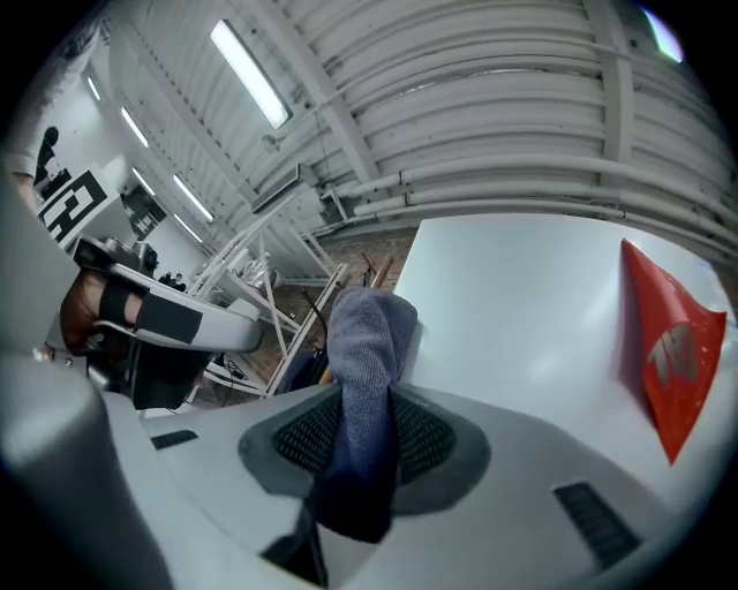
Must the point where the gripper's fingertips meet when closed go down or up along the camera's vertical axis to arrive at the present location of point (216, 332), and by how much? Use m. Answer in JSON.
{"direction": "up", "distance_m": 0.033}

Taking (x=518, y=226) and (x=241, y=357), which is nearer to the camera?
(x=518, y=226)

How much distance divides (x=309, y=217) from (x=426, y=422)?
79.78 inches

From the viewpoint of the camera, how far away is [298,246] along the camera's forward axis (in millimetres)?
1035

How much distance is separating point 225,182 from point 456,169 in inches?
131.12

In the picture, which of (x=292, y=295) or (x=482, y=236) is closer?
(x=482, y=236)

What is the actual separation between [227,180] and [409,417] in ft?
10.34

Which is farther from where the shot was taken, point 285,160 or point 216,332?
point 285,160

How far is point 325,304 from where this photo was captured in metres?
1.19

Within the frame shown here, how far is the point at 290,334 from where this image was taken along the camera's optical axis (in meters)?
1.16

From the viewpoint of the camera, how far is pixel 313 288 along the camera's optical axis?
141.2 centimetres

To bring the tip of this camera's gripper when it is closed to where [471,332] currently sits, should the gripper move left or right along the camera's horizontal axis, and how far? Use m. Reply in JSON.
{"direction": "right", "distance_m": 0.083}

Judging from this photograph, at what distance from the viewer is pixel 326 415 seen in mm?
88

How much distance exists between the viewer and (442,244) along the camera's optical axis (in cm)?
18.5

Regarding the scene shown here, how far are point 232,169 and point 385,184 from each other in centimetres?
238.3

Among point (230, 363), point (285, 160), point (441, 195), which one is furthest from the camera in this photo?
point (285, 160)

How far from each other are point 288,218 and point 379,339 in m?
1.02

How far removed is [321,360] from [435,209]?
115.4 cm

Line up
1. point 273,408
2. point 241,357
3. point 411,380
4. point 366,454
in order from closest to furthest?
point 273,408
point 366,454
point 411,380
point 241,357

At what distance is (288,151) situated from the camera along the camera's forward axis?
1443 millimetres

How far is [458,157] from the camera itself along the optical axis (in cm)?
103.2

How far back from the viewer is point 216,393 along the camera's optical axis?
3.855ft

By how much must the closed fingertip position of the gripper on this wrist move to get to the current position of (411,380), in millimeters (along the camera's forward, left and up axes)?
(11, -38, -6)

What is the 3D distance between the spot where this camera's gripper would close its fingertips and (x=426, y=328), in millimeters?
68

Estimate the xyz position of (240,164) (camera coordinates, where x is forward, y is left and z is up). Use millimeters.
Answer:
(1714, 1755, 1854)

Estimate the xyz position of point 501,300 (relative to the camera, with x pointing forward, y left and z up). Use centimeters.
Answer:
(12.0, -10.6, -0.1)

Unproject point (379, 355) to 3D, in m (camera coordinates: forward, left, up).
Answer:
(0.107, -0.007, -0.036)
